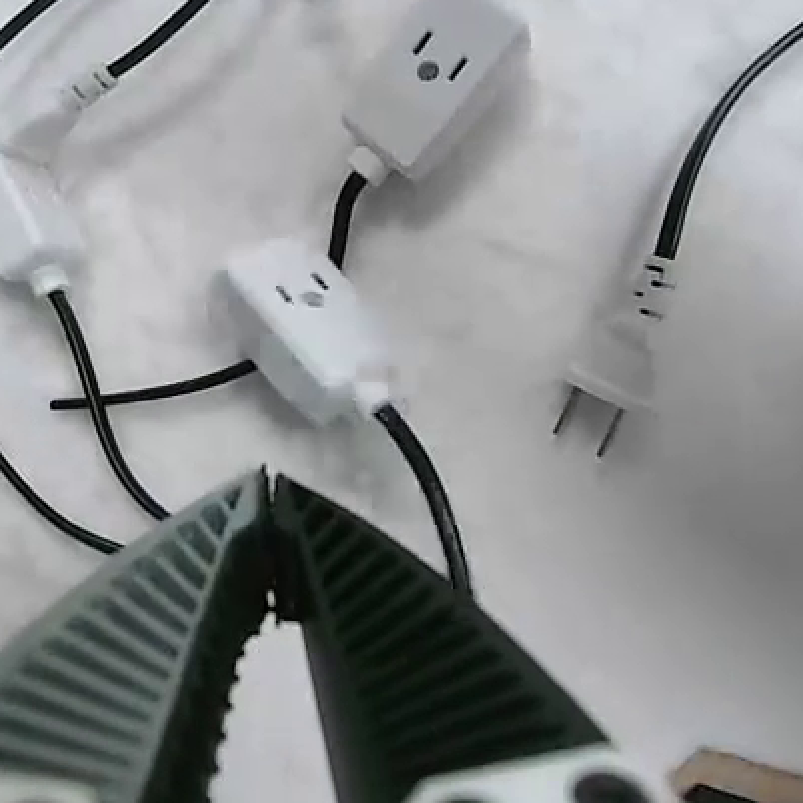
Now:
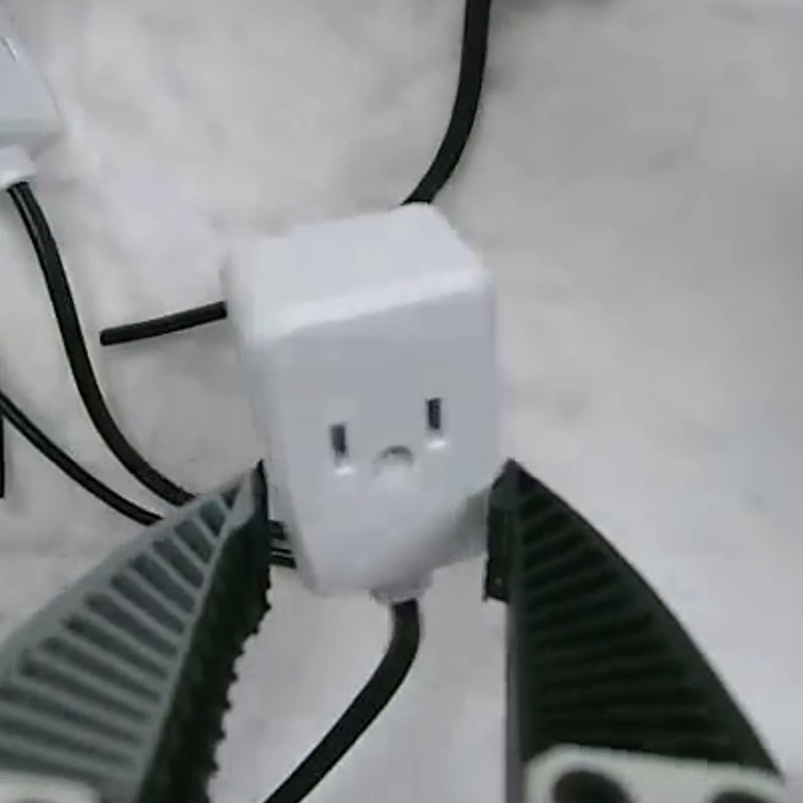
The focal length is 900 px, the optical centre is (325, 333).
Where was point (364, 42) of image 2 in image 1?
[269, 227]
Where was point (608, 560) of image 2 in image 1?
on the gripper
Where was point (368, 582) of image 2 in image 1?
hidden
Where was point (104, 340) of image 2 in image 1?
[50, 399]
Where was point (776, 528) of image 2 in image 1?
[493, 605]
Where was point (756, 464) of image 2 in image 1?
[484, 555]
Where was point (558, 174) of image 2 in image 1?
[379, 333]
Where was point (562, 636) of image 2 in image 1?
on the gripper
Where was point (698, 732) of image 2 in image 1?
on the gripper
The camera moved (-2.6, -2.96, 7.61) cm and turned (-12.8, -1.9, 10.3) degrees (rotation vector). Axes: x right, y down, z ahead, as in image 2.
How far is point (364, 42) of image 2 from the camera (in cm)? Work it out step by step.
Match in image 1: (269, 227)
Lens distortion: small
Corrected for the turn = (269, 227) rotated by (12.8, 1.9, -10.3) degrees = (259, 25)
Parallax in x = 259 - 364 = -105 px
Pixels from centre = 259 - 325 = -66 px
Depth = (focal length * move right - pixels from centre * move ahead) / parallax = (900 * (-2.6) - (-66) * 7.61) / (-105) = (-2340 - (-502.26)) / (-105) = -1837.74 / (-105) = 17.5 cm
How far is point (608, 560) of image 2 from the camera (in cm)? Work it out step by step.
Match in image 1: it moves with the camera, so can't triangulate
Estimated depth ≈ 10.5 cm
